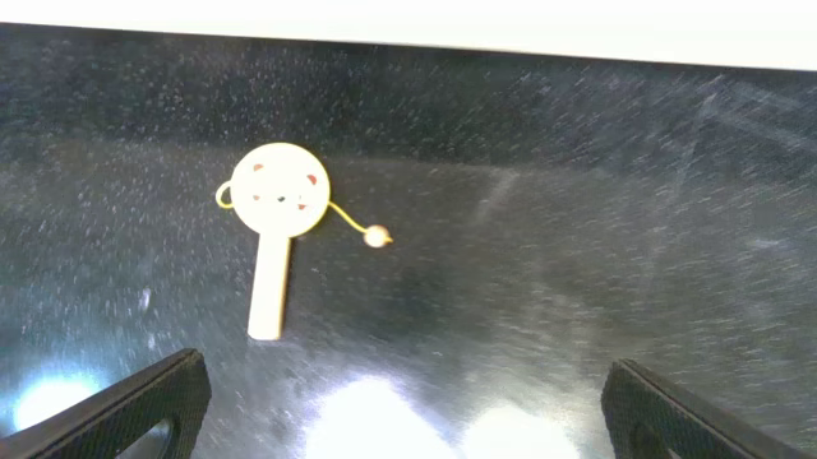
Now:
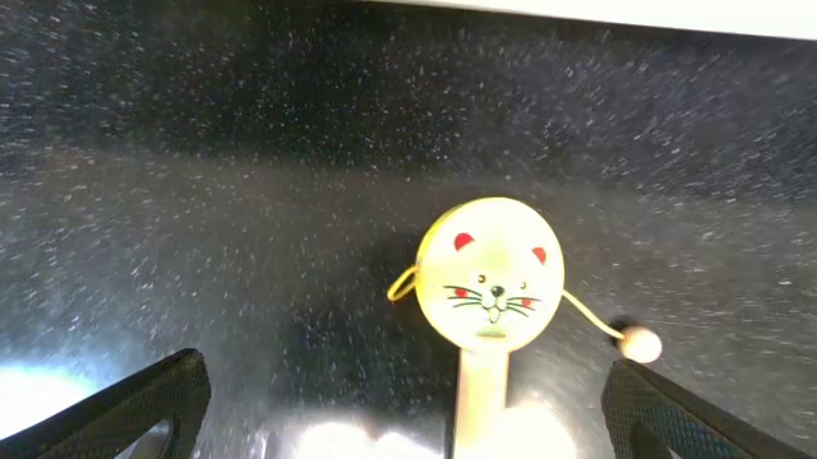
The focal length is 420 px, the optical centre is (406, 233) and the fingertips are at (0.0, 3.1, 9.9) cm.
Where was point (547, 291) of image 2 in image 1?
[316, 201]
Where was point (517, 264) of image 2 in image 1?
[296, 184]
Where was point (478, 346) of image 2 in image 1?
[268, 232]
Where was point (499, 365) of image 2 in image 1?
[283, 245]
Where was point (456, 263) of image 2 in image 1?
[253, 180]
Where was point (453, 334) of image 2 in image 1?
[254, 225]
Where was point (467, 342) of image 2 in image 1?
[262, 229]
